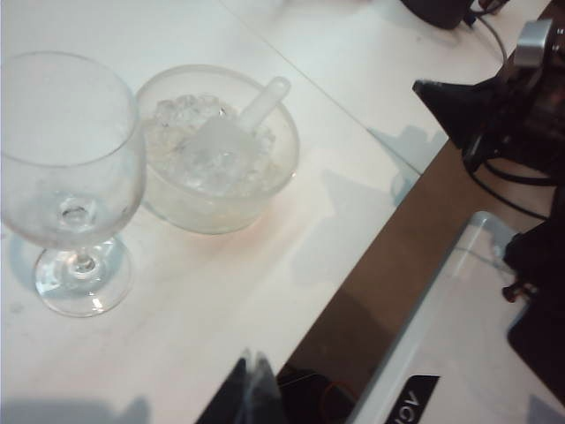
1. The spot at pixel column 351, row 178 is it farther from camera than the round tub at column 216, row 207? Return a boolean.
true
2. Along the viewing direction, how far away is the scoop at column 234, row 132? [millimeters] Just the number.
374
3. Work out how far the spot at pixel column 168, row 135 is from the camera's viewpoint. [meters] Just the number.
0.367
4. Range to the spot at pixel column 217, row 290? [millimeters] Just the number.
363
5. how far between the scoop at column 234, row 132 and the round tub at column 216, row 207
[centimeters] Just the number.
7.9
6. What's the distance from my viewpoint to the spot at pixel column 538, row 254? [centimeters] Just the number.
46.0
